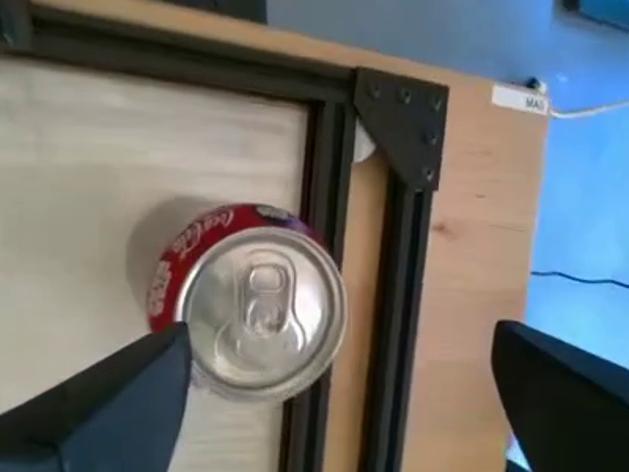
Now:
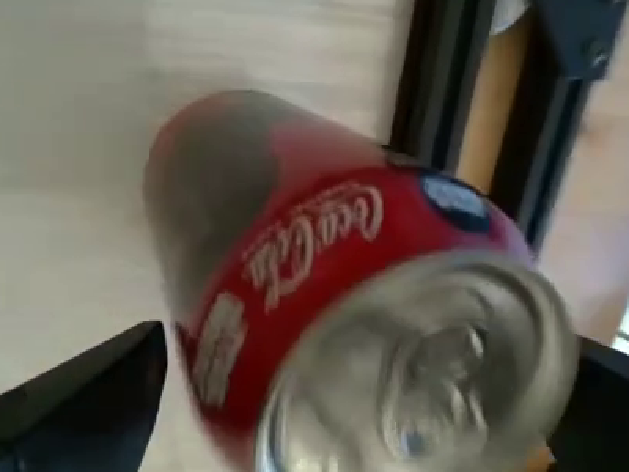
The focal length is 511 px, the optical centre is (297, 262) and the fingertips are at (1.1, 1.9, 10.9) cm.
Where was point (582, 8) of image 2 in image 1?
[410, 147]
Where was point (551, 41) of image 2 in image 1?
[395, 168]
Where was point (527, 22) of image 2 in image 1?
[382, 162]
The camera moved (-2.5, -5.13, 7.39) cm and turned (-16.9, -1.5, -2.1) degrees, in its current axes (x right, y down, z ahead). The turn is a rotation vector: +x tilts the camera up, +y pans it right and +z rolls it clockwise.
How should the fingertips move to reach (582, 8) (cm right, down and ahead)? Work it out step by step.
Same point in image 1: (410, 147)
Lens distortion: small
Corrected for the turn = (410, 147) rotated by (16.9, 1.5, 2.1) degrees = (446, -24)
Shift in x = 446 - 582 = -136 px
Pixels from centre = 446 - 297 = 149 px
Depth = (focal length × move right - pixels from centre × move ahead) / shift = (511 × (-2.5) - 149 × 7.39) / (-136) = (-1277.5 - 1101.11) / (-136) = -2378.61 / (-136) = 17.5 cm
Right of the camera ≈ 9.9 cm
Down from the camera ≈ -8.8 cm
From the fingertips = (right, down, depth) - fingertips = (9.9, -8.8, 17.5) - (1.1, 1.9, 10.9) = (8.8, -10.7, 6.6) cm
Between the fingers? no
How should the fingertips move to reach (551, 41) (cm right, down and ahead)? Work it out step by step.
Same point in image 1: (395, 168)
Lens distortion: small
Corrected for the turn = (395, 168) rotated by (16.9, 1.5, 2.1) degrees = (427, 1)
Shift in x = 427 - 551 = -124 px
Pixels from centre = 427 - 297 = 130 px
Depth = (focal length × move right - pixels from centre × move ahead) / shift = (511 × (-2.5) - 130 × 7.39) / (-124) = (-1277.5 - 960.7) / (-124) = -2238.2 / (-124) = 18.0 cm
Right of the camera = (x - centre x) × depth / focal length = (551 - 297) × 18.0 / 511 = 8.9 cm
Down from the camera = (y - centre y) × depth / focal length = (41 - 262) × 18.0 / 511 = -7.8 cm
From the fingertips = (right, down, depth) - fingertips = (8.9, -7.8, 18.0) - (1.1, 1.9, 10.9) = (7.8, -9.7, 7.1) cm
Between the fingers? no
